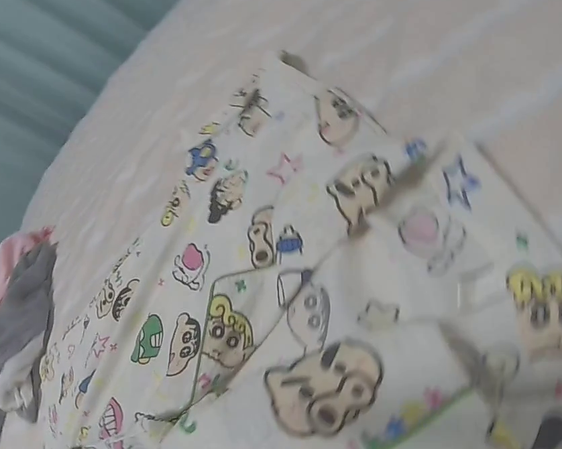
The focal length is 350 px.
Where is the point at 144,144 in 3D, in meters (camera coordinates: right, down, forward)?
(-0.203, -0.126, 0.508)

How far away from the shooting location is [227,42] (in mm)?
488

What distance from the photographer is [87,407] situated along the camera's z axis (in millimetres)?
294

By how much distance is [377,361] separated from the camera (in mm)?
133

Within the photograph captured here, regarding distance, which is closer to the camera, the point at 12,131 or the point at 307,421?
the point at 307,421

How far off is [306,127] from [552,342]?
19.8 centimetres

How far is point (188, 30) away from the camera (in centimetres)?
70.2

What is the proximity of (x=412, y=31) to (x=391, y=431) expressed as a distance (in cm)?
27.2

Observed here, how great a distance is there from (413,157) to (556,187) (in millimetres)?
71

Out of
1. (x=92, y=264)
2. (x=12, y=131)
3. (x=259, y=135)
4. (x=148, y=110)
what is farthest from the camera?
(x=12, y=131)

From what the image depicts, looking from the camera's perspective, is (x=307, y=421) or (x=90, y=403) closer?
(x=307, y=421)

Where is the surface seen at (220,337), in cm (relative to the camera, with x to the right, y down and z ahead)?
(-3.9, 7.2, 21.4)

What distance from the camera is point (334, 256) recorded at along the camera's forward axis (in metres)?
0.20

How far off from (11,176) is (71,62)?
70.7cm

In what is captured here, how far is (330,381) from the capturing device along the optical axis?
136 millimetres

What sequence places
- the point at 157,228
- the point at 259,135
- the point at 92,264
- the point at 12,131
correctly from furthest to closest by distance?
1. the point at 12,131
2. the point at 92,264
3. the point at 157,228
4. the point at 259,135

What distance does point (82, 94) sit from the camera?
1.41m

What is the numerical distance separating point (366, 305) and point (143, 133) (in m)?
0.48

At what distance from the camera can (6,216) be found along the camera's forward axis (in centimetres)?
168.0

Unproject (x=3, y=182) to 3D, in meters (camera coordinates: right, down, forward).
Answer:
(-1.444, -0.289, 1.539)

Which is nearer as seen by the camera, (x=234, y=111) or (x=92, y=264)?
(x=234, y=111)

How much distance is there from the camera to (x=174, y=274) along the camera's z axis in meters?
0.30

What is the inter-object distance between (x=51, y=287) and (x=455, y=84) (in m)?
0.72
